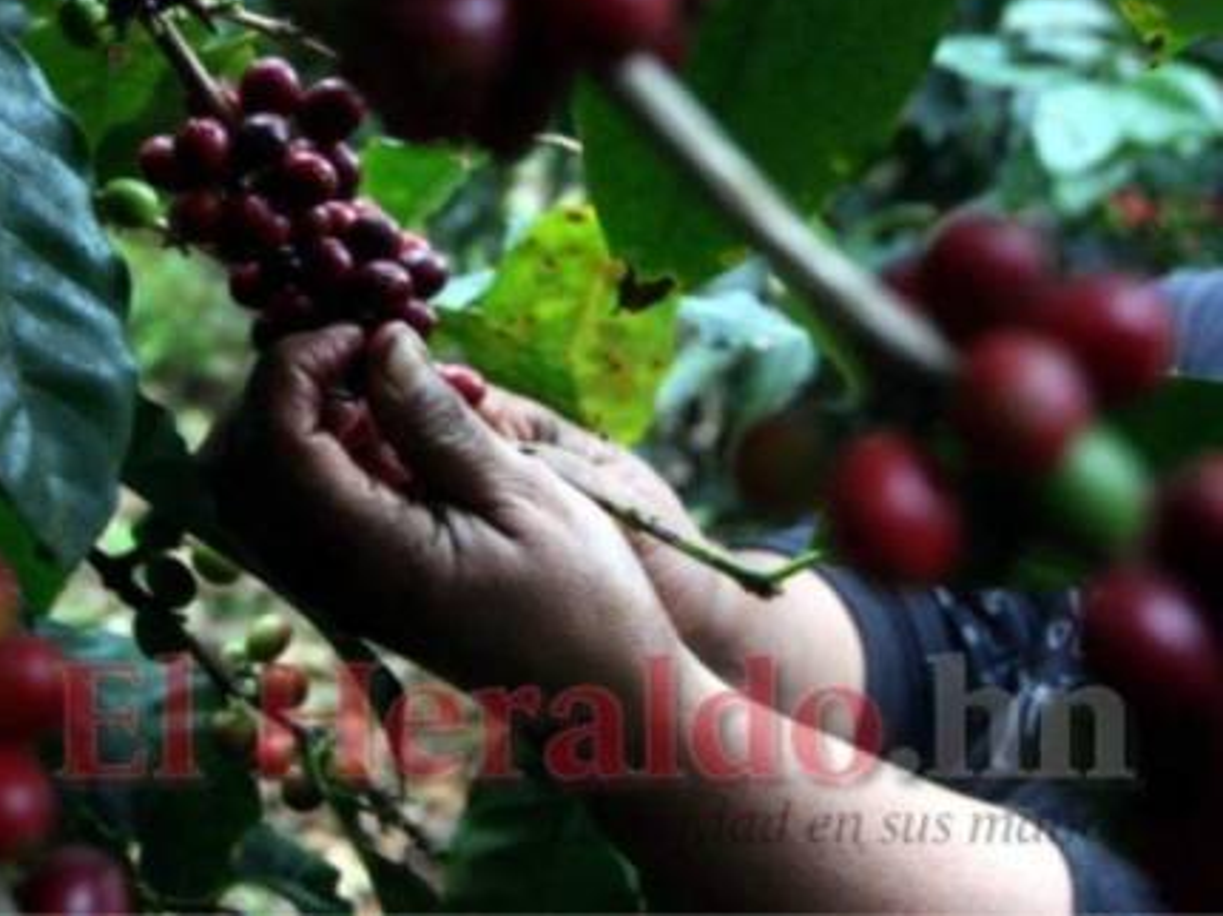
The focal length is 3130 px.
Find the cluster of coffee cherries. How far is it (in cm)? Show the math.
Position in the image: (1008, 419)
Endpoints: (931, 581), (1076, 277)
Span in pixels = sqrt((1076 - 931)**2 + (581 - 277)**2) = 337 px
True span ~ 3.3 cm
Depth = focal length * true span / span in pixels = 3130 * 3.3 / 337 = 30.6 cm
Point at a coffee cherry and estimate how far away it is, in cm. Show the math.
Position in the image: (1150, 644)
Endpoints: (1099, 581), (1207, 712)
Span in pixels = sqrt((1207 - 1099)**2 + (712 - 581)**2) = 170 px
True span ~ 1.6 cm
Depth = focal length * true span / span in pixels = 3130 * 1.6 / 170 = 29.5 cm
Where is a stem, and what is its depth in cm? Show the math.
Position in the image: (780, 226)
Endpoints: (618, 69), (942, 385)
Span in pixels = sqrt((942 - 618)**2 + (385 - 69)**2) = 453 px
True span ~ 4.4 cm
Depth = focal length * true span / span in pixels = 3130 * 4.4 / 453 = 30.4 cm
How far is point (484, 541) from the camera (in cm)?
58.3
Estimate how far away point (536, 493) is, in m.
0.598
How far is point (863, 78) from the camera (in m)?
0.487
